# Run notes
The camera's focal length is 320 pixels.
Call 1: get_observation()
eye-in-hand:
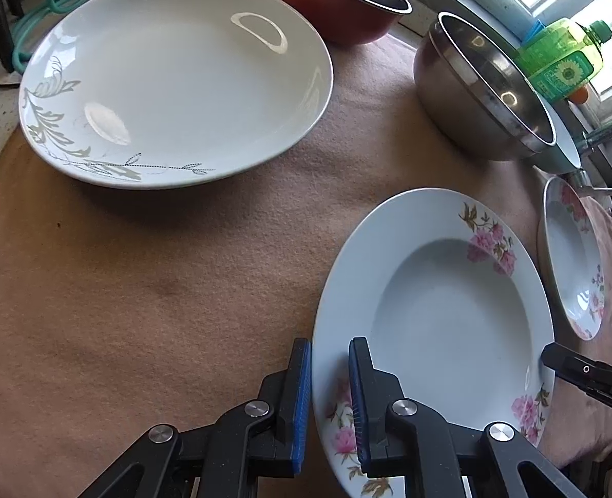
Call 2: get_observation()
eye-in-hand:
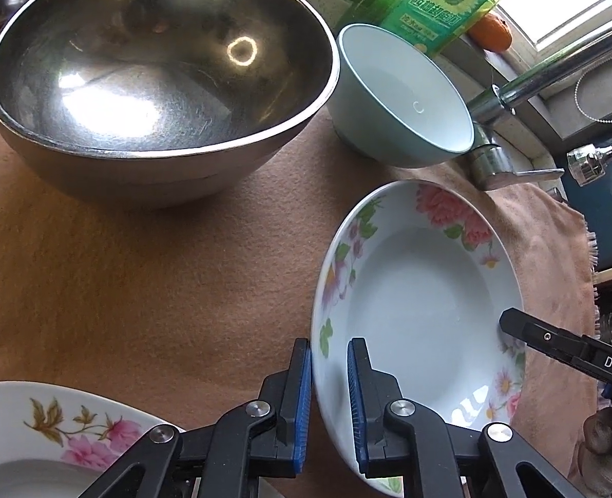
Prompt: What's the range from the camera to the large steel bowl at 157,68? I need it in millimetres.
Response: ~123 mm

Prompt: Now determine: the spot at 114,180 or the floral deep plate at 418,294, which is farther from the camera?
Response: the floral deep plate at 418,294

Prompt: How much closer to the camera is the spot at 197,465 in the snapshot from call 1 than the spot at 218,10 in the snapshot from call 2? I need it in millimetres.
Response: 58 mm

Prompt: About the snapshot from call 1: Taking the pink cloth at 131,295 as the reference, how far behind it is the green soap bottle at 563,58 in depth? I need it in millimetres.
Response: ~129 mm

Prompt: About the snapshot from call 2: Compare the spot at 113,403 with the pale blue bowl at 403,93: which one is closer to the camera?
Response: the spot at 113,403

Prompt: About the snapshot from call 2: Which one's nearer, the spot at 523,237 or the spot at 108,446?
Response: the spot at 108,446

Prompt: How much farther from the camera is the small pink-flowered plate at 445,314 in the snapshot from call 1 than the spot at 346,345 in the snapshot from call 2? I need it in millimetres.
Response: 26 mm

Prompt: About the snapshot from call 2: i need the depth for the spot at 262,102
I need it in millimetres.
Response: ~127 mm

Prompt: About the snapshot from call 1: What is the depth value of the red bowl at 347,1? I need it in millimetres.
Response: ~164 mm

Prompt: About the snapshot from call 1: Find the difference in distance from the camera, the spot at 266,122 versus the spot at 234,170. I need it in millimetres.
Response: ~34 mm

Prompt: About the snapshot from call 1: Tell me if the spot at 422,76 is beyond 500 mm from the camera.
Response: no

